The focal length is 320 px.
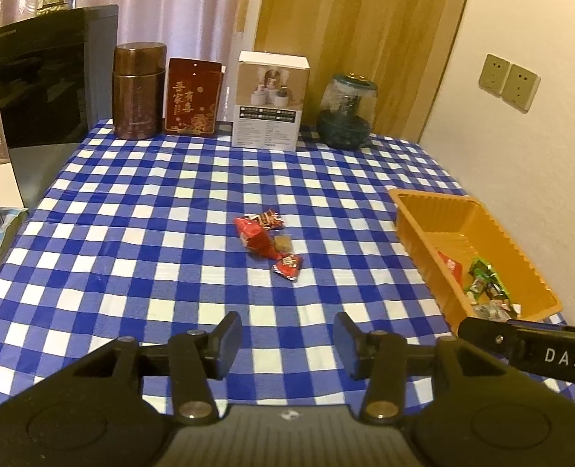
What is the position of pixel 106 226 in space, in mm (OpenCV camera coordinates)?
(-249, -12, 389)

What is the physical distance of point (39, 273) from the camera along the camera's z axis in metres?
0.301

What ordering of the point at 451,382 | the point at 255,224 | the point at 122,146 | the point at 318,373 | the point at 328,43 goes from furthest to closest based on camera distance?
the point at 328,43
the point at 122,146
the point at 255,224
the point at 318,373
the point at 451,382

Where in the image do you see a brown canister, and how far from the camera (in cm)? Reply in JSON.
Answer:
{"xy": [137, 91], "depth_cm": 52.8}

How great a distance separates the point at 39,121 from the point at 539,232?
1236 mm

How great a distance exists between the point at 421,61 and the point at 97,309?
0.865 meters

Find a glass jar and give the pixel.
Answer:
(346, 112)

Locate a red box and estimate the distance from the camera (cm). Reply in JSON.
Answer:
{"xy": [192, 97], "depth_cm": 57.7}

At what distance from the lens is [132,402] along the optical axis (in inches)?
2.22

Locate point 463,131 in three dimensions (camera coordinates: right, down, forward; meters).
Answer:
(0.441, -0.259, 0.681)

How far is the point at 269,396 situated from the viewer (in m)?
0.265

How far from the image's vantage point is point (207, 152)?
59.3 centimetres

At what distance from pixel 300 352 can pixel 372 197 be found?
0.350 metres

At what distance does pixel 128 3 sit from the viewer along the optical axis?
1036 millimetres

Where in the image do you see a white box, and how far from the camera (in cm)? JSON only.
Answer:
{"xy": [270, 102], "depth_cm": 57.7}

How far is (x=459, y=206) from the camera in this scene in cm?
50.6

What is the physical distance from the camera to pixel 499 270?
1.466 feet

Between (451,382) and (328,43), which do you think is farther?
(328,43)

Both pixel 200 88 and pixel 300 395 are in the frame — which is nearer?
pixel 300 395

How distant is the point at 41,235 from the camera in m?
0.345

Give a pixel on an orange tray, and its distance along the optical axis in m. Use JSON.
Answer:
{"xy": [429, 204], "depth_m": 0.487}

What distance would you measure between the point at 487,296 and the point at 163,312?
0.449 m

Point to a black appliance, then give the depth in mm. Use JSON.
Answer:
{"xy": [48, 78], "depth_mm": 581}
